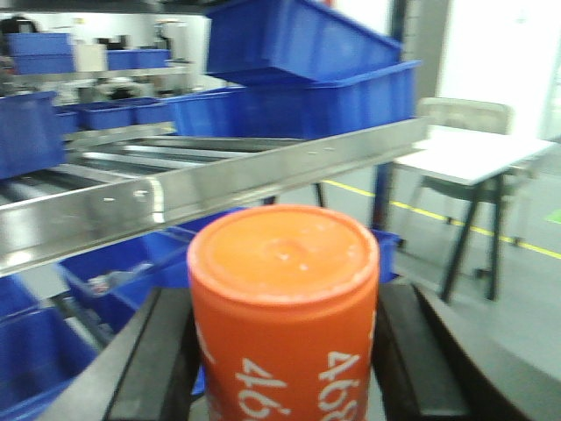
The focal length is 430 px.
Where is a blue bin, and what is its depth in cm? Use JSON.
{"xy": [266, 41], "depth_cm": 98.3}
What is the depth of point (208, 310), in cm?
8.6
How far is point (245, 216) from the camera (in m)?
0.109
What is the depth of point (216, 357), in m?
0.091
